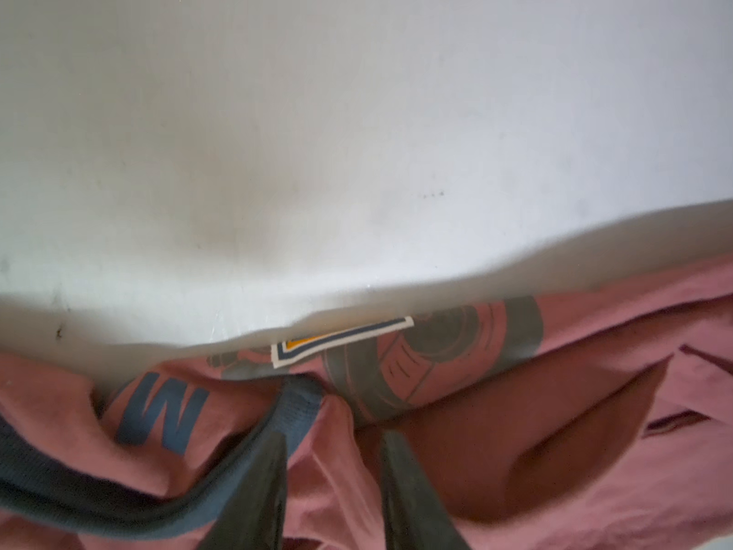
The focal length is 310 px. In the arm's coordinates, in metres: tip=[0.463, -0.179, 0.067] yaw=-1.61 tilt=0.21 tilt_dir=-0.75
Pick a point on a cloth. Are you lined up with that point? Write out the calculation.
Cloth: at (582, 413)
Spot straight below the gripper: (320, 378)
Error right in the image ≈ 0.108 m
Error up in the image ≈ -0.014 m
Image right, in the arm's axes = (cos(yaw), sin(yaw)) = (cos(-1.61), sin(-1.61)) = (-0.039, -0.999)
Image up, in the arm's axes = (-sin(yaw), cos(yaw)) = (0.999, -0.039)
Move = error right · image right + error up · image up = 0.108 · (-0.039, -0.999) + (-0.014) · (0.999, -0.039) = (-0.018, -0.107) m
Target = tip + move = (0.463, -0.179) + (-0.018, -0.107) = (0.445, -0.286) m
Distance to move = √((-0.018)² + (-0.107)²) = 0.109 m
Lined up (within 0.02 m)? 0.109 ≥ 0.02, so no
